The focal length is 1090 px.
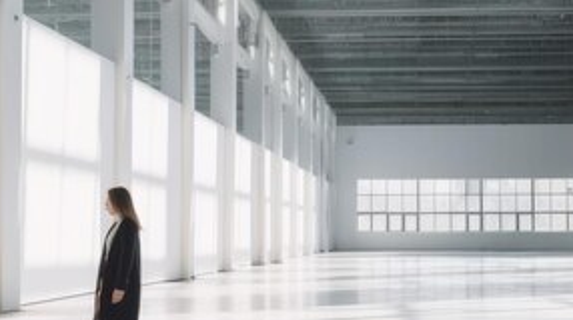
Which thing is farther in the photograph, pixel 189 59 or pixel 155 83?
pixel 155 83

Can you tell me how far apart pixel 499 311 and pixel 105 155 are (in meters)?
9.13

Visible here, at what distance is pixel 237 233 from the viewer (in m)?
40.2

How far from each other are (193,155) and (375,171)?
4366 centimetres

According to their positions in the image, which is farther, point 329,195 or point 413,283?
point 329,195

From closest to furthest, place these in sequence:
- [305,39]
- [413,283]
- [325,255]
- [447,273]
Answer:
[413,283] → [447,273] → [305,39] → [325,255]

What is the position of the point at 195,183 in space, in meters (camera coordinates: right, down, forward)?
(-2.67, 0.68, 31.95)

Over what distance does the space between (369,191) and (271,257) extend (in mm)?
27692

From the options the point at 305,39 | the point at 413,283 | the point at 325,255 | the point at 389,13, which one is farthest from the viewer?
the point at 325,255

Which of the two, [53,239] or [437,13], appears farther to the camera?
[437,13]

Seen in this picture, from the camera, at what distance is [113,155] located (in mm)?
23878

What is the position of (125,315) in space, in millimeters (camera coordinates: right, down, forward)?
(-1351, 1301, 9119)

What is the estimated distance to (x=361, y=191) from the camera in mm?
74898

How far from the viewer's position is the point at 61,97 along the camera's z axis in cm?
2056

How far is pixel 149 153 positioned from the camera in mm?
27224

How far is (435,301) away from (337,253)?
46.8 meters

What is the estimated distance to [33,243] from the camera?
19.6 meters

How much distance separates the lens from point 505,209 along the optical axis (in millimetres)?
73224

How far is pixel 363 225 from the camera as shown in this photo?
246ft

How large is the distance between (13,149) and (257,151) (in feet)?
86.4

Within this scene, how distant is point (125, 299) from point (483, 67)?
4913cm

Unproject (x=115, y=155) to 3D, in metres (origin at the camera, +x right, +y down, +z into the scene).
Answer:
(-3.76, -0.11, 23.99)

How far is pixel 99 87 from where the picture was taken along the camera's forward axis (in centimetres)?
2282
